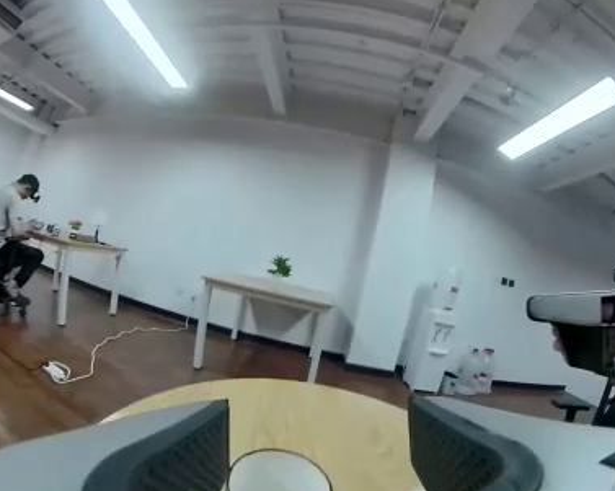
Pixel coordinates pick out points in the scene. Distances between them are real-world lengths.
* **distance from the spot at (420, 269) to the spot at (441, 191):** 1.00 m
* **est. distance the spot at (509, 312) to the spot at (108, 255):** 5.46 m
* **more remote of the spot at (495, 207) and the spot at (106, 369):** the spot at (495, 207)
* **more distant of the spot at (441, 191) / the spot at (521, 139):** the spot at (441, 191)
* **the spot at (509, 312) depth:** 2.56 m
* **measured depth of the spot at (420, 269):** 2.70 m
* **range to the spot at (108, 255):** 2.99 m
* **straight-line distance the spot at (495, 207) to the spot at (521, 139):** 1.34 m
